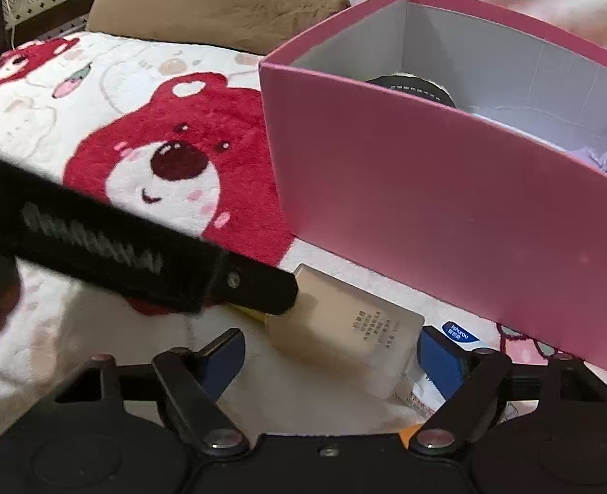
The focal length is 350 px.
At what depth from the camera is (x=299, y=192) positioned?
17.8cm

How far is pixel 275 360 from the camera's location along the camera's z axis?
0.530ft

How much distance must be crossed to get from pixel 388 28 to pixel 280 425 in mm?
266

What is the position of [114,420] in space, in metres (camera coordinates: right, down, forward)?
(-0.037, 0.033, 0.057)

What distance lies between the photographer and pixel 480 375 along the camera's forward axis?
0.078 meters

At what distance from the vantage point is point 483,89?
26.4cm

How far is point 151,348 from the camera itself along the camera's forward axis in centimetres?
16.3

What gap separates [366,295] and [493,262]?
0.058m

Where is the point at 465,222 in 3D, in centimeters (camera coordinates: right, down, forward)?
(6.4, -1.0, 13.3)

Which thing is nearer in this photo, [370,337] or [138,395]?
[138,395]

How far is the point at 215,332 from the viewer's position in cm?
17.1

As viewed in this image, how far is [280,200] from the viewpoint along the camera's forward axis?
193 millimetres

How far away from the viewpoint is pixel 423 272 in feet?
0.566

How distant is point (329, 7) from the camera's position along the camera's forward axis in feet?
0.955

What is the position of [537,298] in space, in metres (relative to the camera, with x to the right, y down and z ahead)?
(0.107, 0.024, 0.139)

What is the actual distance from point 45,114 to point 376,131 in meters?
0.404

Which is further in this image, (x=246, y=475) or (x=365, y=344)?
(x=365, y=344)

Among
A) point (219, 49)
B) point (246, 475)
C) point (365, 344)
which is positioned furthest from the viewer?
point (219, 49)

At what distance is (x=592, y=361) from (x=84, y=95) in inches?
20.49

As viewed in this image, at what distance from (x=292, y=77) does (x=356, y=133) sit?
3.3 centimetres

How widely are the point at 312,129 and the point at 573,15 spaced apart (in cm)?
27.6

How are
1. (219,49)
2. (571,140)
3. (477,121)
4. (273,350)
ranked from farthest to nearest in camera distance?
(219,49) → (571,140) → (273,350) → (477,121)

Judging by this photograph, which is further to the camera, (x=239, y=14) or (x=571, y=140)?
(x=239, y=14)
